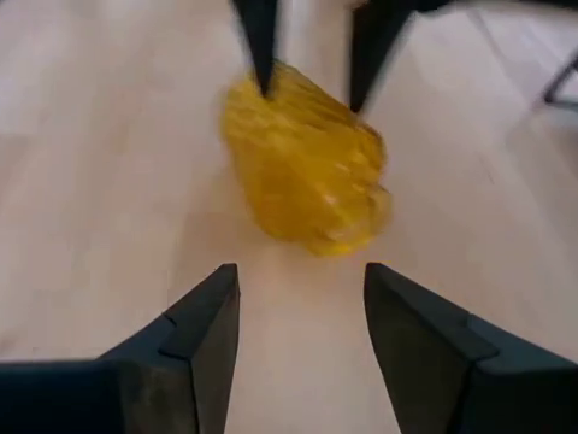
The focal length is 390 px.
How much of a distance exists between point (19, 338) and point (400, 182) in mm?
229

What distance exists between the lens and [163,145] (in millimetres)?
246

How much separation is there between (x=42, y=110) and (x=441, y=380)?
0.905 ft

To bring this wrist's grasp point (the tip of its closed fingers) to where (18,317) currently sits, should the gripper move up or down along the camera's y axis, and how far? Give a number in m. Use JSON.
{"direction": "down", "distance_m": 0.025}

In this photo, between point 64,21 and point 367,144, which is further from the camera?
point 64,21

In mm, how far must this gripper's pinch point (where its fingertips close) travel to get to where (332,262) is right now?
108

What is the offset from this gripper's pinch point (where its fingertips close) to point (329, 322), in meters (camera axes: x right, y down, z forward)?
(0.016, 0.032, 0.082)

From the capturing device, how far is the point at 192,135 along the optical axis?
0.26m

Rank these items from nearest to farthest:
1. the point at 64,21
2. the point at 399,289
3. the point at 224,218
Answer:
1. the point at 399,289
2. the point at 224,218
3. the point at 64,21

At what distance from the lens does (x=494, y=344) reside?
0.217 feet

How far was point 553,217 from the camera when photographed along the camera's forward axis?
0.27 m

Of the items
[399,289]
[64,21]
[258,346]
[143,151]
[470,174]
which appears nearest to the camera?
[399,289]

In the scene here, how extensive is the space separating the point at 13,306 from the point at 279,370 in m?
0.12

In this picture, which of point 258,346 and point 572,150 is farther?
point 572,150

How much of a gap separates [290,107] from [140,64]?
0.17 m

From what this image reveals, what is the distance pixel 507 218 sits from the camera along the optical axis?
0.27 m

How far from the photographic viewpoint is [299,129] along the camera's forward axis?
18.2 cm

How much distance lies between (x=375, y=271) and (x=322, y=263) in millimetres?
112

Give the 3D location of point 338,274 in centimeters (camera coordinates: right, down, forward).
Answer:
(2.6, 3.0, 21.1)

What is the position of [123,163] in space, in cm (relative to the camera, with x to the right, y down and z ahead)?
(-10.0, -3.2, 23.0)

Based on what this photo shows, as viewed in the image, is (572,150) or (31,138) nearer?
(31,138)

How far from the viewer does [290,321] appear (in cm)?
18.8

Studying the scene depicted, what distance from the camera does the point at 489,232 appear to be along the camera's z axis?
0.25 meters

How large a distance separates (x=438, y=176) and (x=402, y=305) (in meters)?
0.21

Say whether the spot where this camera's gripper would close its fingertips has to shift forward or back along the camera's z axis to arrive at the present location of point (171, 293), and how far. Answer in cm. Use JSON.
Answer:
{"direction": "forward", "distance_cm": 7.5}

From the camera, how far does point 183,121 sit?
0.867 feet

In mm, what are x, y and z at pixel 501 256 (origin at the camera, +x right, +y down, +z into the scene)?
(127, 23, 243)
